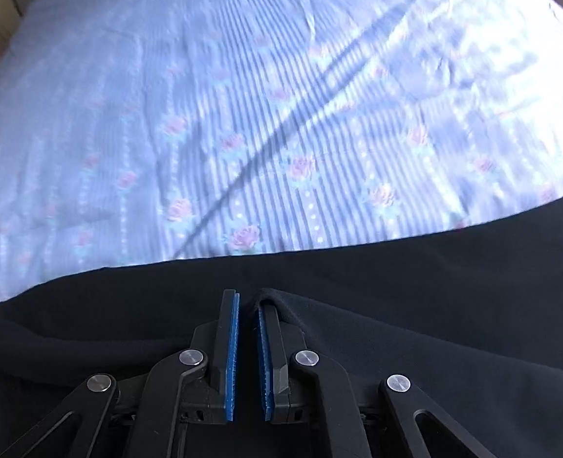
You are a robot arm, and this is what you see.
(1) How far is the black pants located at (x=413, y=321) from me, looking through this camera?
A. 14 inches B. 6 inches
Solution: B
(2) The surface at (x=48, y=35) is how far from the surface at (x=202, y=177)?
A. 7 inches B. 28 inches C. 14 inches
Solution: B
(3) Tell which is farther away: the surface at (x=202, y=177) or the surface at (x=48, y=35).
A. the surface at (x=48, y=35) B. the surface at (x=202, y=177)
Solution: A
